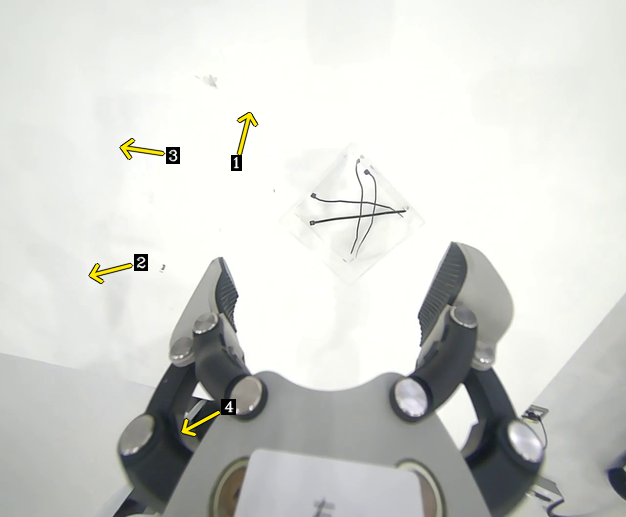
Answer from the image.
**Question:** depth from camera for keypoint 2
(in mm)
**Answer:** 263 mm

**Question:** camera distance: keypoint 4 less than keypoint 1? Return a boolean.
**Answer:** True

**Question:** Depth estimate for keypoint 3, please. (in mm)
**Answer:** 212 mm

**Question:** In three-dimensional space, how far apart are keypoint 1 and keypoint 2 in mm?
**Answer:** 274 mm

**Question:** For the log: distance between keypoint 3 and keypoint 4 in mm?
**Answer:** 262 mm

